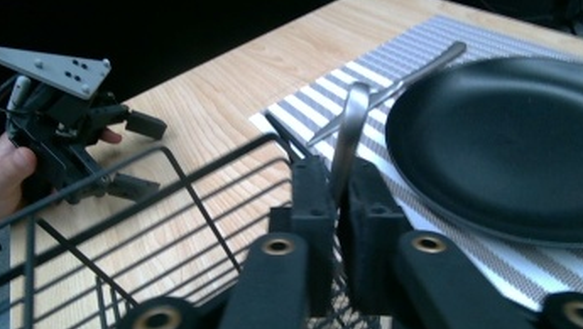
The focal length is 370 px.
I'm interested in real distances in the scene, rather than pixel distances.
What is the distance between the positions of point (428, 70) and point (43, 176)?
38.6 centimetres

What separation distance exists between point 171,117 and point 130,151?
0.06 meters

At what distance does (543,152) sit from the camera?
281 millimetres

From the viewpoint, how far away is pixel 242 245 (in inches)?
11.52

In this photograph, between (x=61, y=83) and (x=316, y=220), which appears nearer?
(x=316, y=220)

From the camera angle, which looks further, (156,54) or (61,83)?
(156,54)

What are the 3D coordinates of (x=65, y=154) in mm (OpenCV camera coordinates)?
(-192, -9, 315)

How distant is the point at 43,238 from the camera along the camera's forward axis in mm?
350

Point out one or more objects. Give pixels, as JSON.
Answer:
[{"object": "utensil", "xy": [348, 132]}]

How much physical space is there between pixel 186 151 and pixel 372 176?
332 mm

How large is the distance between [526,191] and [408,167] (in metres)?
0.09

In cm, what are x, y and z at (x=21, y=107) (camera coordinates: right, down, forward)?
(-22.2, -4.7, 30.4)

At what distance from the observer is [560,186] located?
25.8 centimetres

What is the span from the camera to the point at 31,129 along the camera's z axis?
0.997 feet

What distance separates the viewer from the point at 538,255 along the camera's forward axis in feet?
0.77

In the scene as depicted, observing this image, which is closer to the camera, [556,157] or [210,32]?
[556,157]

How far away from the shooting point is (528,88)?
32.9 cm

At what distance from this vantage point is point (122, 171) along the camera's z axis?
15.71 inches
